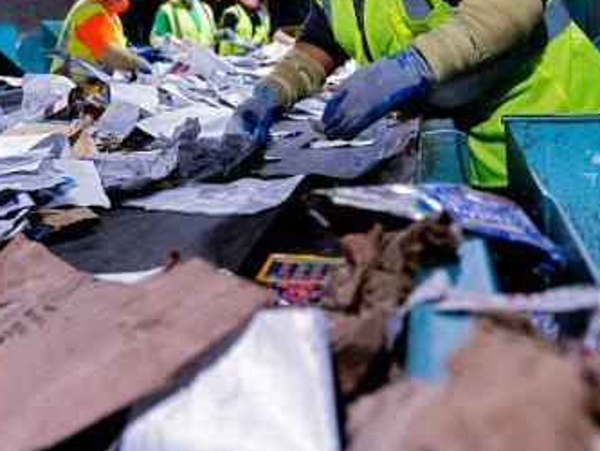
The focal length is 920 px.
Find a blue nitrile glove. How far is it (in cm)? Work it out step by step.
Position in the image: (375, 92)
Endpoints: (325, 127), (424, 60)
Size in the image = sqrt((424 - 325)^2 + (127 - 60)^2) = 120 px
Physical size ≈ 20.3 cm
Distance = focal length * physical size / size in the image = 920 * 20.3 / 120 = 155.6 cm
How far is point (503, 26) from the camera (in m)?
1.547
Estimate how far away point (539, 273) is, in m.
1.003
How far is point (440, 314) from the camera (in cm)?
83.3
